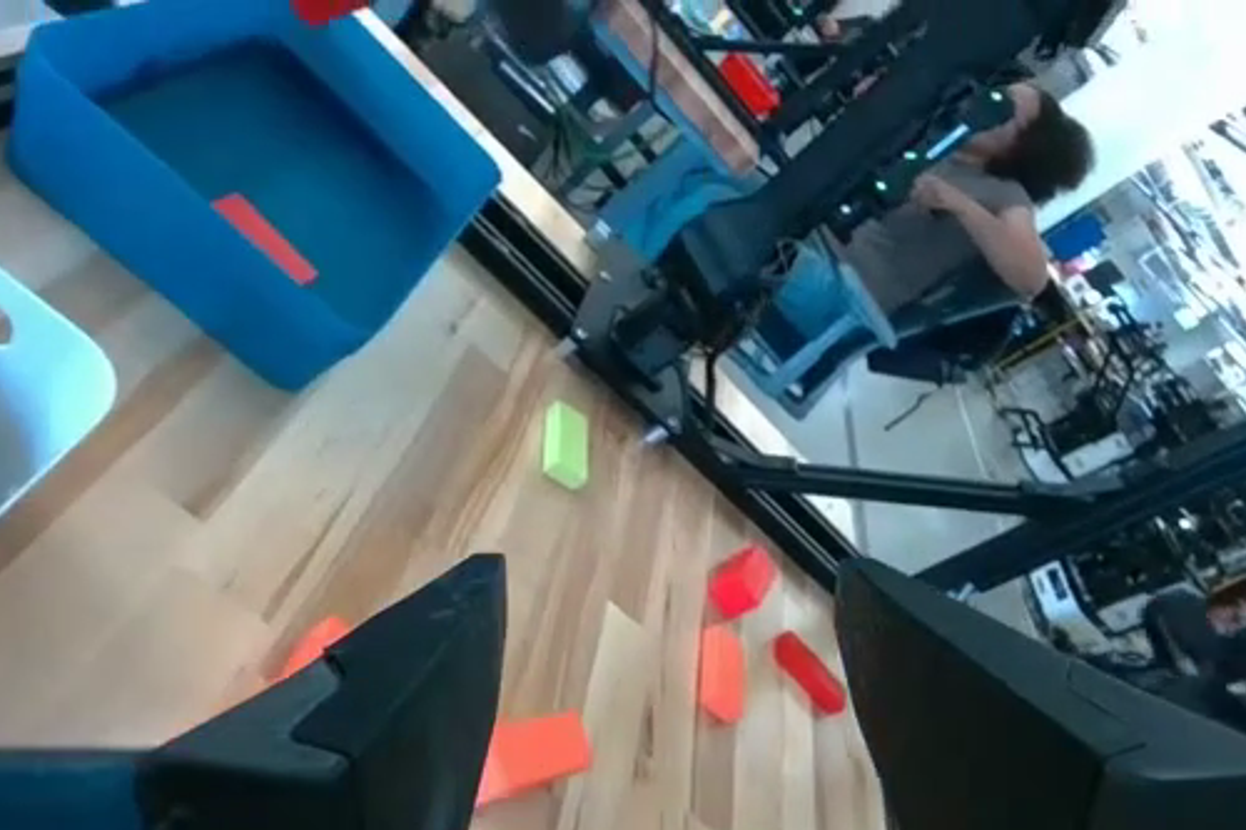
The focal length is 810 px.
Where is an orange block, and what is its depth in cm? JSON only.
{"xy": [539, 751], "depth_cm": 38.3}
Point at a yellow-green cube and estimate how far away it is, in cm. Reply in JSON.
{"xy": [566, 432], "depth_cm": 57.3}
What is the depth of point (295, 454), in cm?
40.4
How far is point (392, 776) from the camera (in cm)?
6.5
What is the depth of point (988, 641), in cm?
7.9
